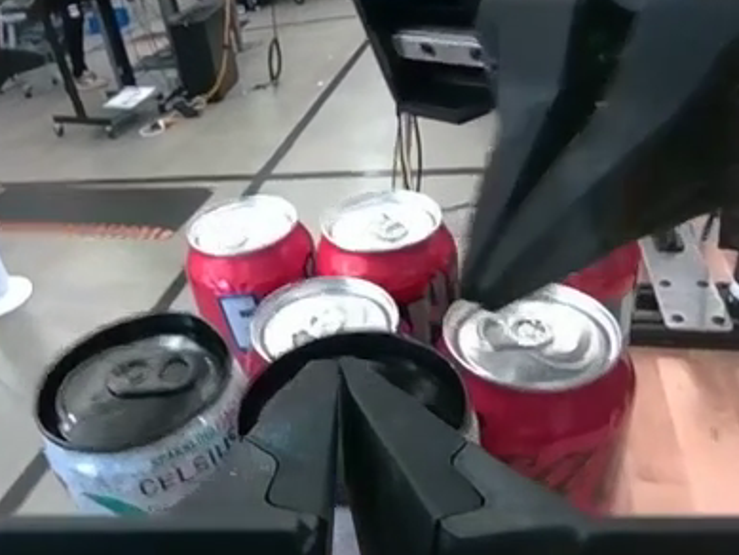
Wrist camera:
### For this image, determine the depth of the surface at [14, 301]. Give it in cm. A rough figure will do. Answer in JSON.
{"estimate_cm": 231}

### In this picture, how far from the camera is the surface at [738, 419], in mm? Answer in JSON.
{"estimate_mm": 515}

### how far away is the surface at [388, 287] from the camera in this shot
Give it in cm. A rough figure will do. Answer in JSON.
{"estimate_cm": 26}

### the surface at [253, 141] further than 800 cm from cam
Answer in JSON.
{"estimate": false}

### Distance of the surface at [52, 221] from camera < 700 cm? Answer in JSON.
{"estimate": true}

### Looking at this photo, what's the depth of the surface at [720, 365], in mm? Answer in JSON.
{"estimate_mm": 563}

